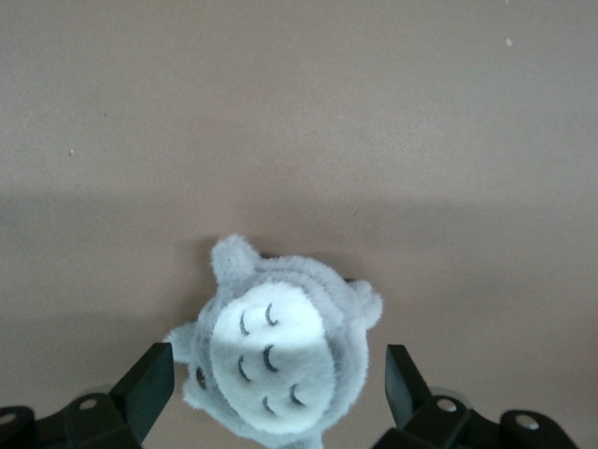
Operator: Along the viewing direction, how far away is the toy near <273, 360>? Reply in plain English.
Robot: 14.8 cm or so.
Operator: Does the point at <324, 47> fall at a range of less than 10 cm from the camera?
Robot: Nope
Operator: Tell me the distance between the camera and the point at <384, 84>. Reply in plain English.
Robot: The depth is 21.4 cm.
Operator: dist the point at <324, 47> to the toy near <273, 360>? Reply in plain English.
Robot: Estimated: 16.8 cm.
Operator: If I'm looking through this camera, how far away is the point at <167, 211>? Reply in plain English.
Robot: Close to 19.7 cm.
